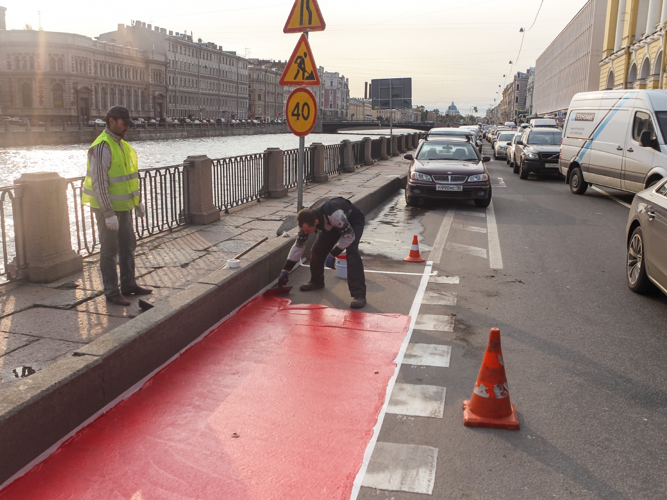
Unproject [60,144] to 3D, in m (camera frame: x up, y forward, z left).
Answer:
(8.70, 52.37, 22.41)

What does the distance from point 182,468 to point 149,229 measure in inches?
245

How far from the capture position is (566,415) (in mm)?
3990

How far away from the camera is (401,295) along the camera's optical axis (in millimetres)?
6785

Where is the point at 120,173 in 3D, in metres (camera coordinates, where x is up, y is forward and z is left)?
(0.67, 5.60, 1.86)

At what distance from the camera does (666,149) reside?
12.8m

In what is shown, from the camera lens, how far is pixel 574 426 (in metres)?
3.86

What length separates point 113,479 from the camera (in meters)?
3.25

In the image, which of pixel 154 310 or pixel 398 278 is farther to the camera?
pixel 398 278

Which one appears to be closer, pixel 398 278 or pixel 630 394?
pixel 630 394

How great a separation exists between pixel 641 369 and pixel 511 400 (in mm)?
1225

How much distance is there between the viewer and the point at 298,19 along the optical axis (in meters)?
8.30

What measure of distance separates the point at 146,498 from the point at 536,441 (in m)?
2.14

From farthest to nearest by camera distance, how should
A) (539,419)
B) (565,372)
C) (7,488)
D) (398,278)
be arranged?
1. (398,278)
2. (565,372)
3. (539,419)
4. (7,488)

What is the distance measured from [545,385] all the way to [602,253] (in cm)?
516

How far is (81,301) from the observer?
5.72 m

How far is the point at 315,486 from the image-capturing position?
321cm

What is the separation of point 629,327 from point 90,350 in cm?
448

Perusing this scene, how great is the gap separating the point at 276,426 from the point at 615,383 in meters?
2.39

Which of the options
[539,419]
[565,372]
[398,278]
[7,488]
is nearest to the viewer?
[7,488]

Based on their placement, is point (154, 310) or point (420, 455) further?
point (154, 310)

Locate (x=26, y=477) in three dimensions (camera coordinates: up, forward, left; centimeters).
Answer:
(-116, 325, 157)

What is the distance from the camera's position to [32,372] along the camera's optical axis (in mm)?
4121
